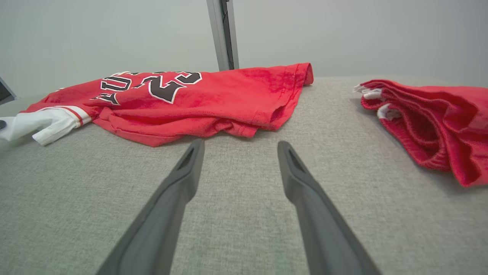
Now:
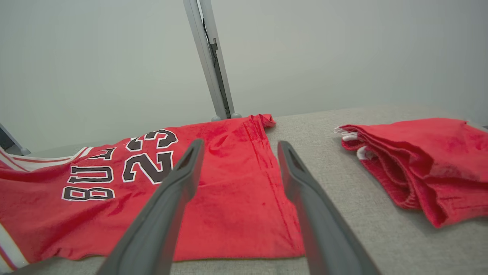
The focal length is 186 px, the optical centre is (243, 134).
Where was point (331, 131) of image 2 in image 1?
[348, 92]
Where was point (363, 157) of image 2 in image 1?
[383, 116]
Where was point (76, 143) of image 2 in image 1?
hidden
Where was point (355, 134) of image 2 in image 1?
[379, 90]
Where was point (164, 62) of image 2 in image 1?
[168, 10]
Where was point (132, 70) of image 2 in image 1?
[133, 15]
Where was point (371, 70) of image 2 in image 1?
[391, 44]
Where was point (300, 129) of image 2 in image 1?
[314, 88]
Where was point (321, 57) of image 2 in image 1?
[340, 22]
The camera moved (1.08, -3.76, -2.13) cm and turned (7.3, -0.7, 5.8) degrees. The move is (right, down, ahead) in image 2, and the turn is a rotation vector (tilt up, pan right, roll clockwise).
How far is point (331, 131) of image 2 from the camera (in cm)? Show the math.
Same point in image 1: (348, 92)
Lens distortion: small
Corrected for the turn = (348, 92) rotated by (-7.3, 0.7, -5.8) degrees = (345, 106)
Shift in y = 106 - 131 = -25 px
Pixels from centre = 106 - 134 = -28 px
Depth = (focal length · move down - pixels from centre · move ahead) / shift = (186 · (-3.76) - (-28) · (-2.13)) / (-25) = (-699.36 - 59.64) / (-25) = -759 / (-25) = 30.4 cm
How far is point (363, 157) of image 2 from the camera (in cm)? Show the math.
Same point in image 1: (383, 116)
Lens distortion: small
Corrected for the turn = (383, 116) rotated by (-7.3, 0.7, -5.8) degrees = (384, 125)
Shift in y = 125 - 157 = -32 px
Pixels from centre = 125 - 134 = -9 px
Depth = (focal length · move down - pixels from centre · move ahead) / shift = (186 · (-3.76) - (-9) · (-2.13)) / (-32) = (-699.36 - 19.17) / (-32) = -718.53 / (-32) = 22.5 cm
